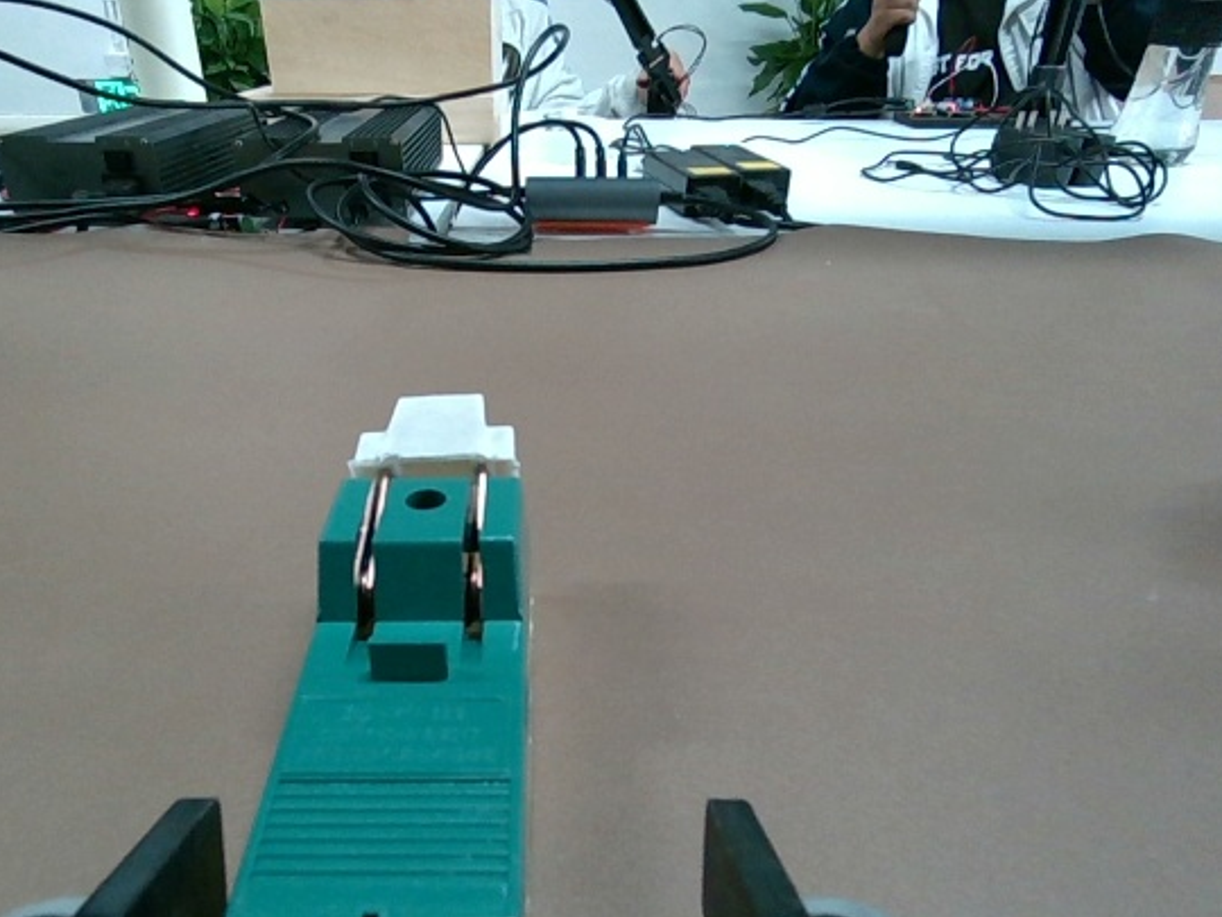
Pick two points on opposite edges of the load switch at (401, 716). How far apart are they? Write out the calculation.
True size ≈ 4.3 cm
Opposite edges: (289, 715), (528, 719)
Size in the image = sqrt((528 - 289)^2 + (719 - 715)^2) = 239 px
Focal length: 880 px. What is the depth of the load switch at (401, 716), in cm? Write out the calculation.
Distance = focal length * true size / size in the image = 880 * 4.3 / 239 = 15.8 cm
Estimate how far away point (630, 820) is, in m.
0.175
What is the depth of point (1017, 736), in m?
0.193
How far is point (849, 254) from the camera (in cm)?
54.1
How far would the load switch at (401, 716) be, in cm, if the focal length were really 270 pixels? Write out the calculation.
Distance = focal length * true size / size in the image = 270 * 4.3 / 239 = 4.9 cm
